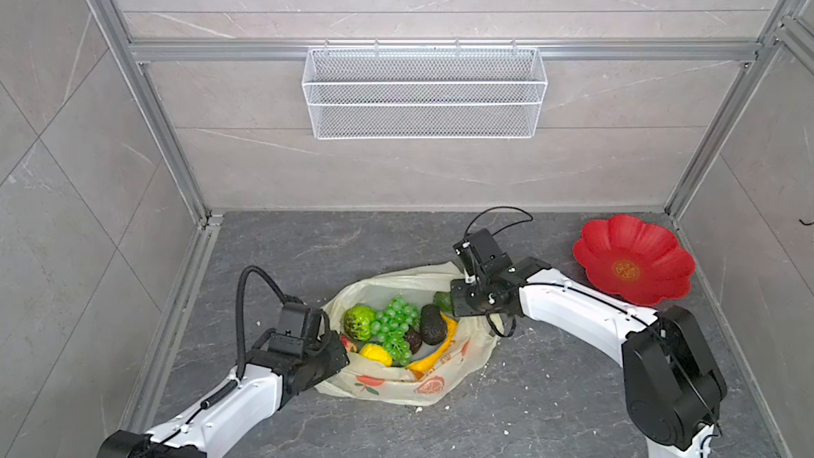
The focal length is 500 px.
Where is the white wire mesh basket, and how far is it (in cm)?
(341, 101), 95.5 cm
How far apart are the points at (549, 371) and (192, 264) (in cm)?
84.2
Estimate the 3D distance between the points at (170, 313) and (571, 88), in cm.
98.6
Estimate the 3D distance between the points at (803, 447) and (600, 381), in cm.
35.4
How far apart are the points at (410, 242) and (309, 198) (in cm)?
28.4
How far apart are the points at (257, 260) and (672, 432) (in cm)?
90.1
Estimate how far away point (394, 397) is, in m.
0.882
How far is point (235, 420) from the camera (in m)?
0.538
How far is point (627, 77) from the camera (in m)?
0.998
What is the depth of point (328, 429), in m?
0.889
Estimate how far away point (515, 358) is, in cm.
97.6
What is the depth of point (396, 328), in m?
0.937
